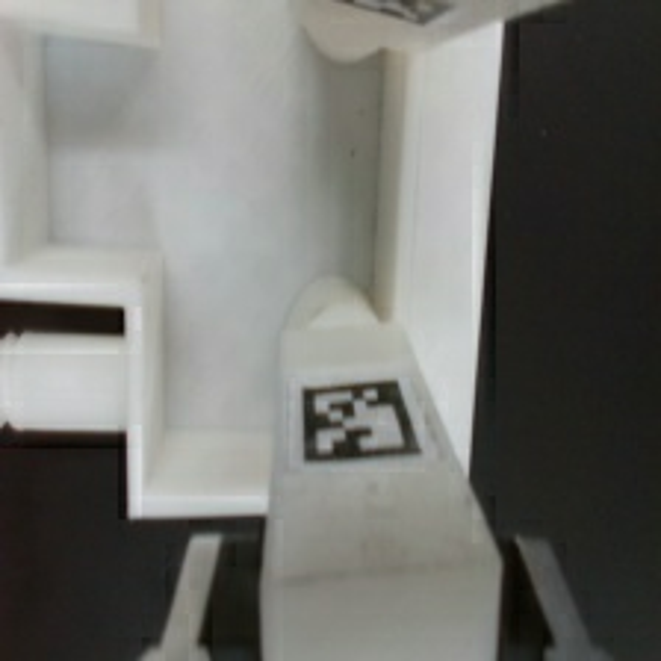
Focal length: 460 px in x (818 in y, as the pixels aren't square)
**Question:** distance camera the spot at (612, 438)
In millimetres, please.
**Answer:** Roughly 172 mm from the viewpoint.

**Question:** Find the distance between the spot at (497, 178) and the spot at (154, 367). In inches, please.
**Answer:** My estimate is 4.4 in.

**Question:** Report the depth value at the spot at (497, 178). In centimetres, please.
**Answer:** It's 15.3 cm away.

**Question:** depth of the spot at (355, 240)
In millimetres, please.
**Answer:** The depth is 147 mm.

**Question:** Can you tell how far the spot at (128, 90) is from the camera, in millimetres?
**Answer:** The spot at (128, 90) sits about 132 mm away.

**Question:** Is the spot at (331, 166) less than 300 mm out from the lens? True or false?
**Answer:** True.

